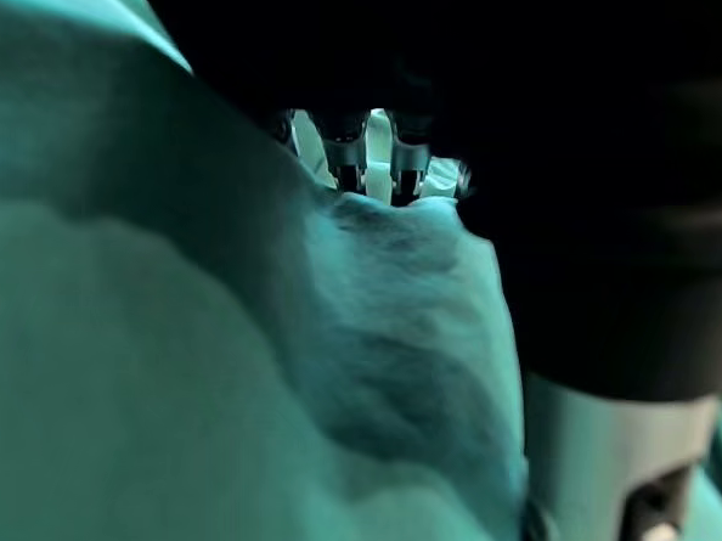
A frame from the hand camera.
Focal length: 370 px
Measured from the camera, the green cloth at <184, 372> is 79 millimetres away.
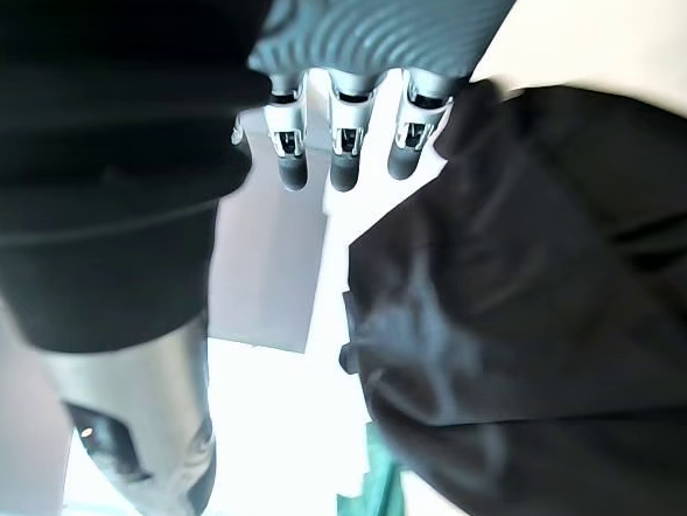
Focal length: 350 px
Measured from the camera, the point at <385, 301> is 381 millimetres away.
